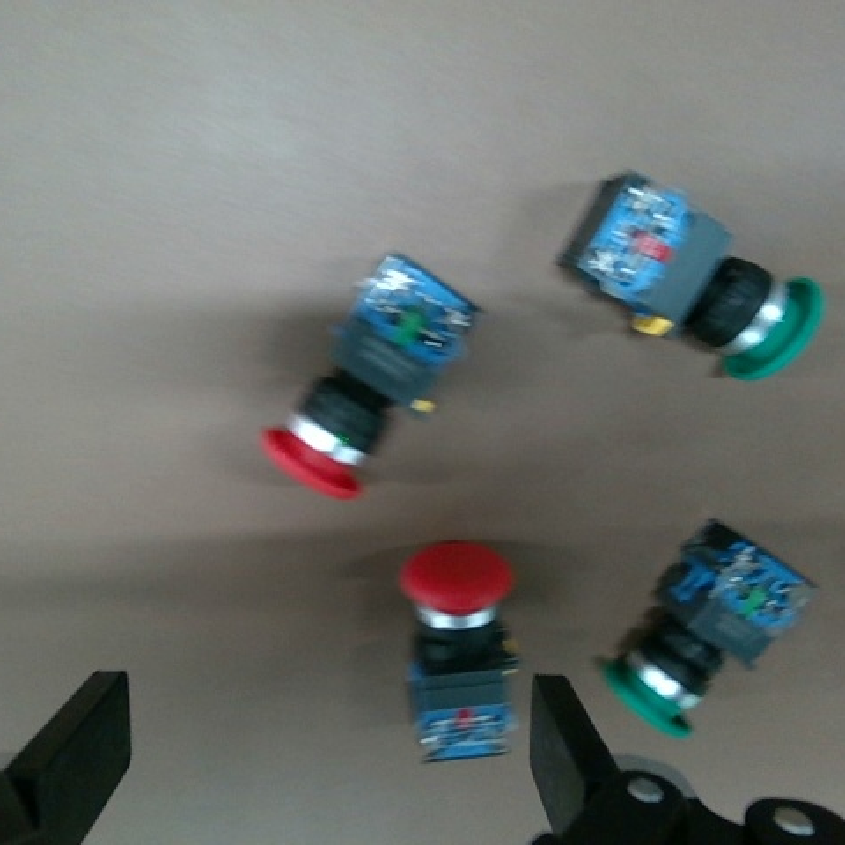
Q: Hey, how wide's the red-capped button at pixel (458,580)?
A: 1.6 inches.
